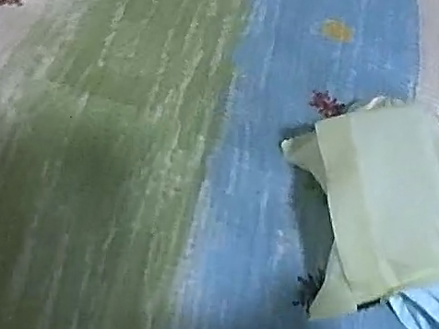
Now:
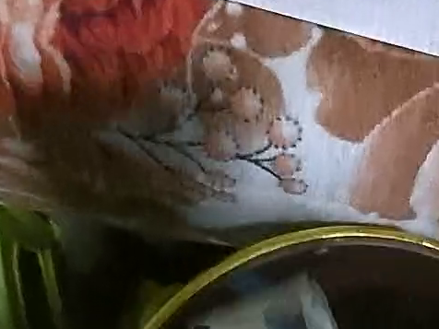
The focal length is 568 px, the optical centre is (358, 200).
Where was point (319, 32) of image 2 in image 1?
out of view
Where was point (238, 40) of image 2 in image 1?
out of view
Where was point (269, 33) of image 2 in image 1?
out of view
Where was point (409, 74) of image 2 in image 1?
out of view
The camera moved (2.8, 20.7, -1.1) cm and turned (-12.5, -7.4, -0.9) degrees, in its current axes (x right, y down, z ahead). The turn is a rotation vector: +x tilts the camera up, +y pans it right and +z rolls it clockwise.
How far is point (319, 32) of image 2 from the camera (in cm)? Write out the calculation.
Same point in image 1: out of view, so can't triangulate
Estimated depth ≈ 21.1 cm
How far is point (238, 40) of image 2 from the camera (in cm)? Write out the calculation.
Same point in image 1: out of view, so can't triangulate
Estimated depth ≈ 20.1 cm
